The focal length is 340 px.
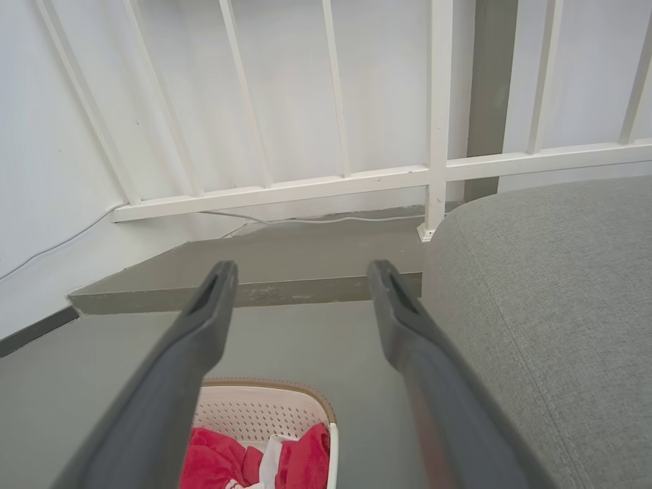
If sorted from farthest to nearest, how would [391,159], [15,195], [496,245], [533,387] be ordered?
[391,159]
[15,195]
[496,245]
[533,387]

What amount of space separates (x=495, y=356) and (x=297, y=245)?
26.77 inches

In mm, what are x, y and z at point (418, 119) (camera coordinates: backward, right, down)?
(-952, 253, -347)

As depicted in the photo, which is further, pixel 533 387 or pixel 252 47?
pixel 252 47

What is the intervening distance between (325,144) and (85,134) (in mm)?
647

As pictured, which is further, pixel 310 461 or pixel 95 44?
pixel 95 44

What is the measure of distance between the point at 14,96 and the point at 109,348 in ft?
2.053

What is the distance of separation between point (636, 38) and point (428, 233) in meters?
0.567

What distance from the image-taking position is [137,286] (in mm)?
864

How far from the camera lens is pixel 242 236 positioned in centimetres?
103.2

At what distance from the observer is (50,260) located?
31.90 inches

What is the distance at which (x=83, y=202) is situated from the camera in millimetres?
817

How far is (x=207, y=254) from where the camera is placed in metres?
0.967

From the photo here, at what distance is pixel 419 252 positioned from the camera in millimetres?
815

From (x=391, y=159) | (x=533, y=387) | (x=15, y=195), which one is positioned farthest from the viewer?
(x=391, y=159)

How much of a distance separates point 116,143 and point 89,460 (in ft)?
3.211

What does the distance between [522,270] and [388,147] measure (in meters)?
0.741

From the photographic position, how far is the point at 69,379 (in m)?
0.703

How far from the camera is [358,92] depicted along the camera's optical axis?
92.9 centimetres

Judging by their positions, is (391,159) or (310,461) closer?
(310,461)

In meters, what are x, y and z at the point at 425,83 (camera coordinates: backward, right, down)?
(-0.909, 0.262, -0.428)

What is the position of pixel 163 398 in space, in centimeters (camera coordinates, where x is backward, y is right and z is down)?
(-6.3, -3.2, 3.0)

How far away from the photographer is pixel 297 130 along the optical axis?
3.238ft
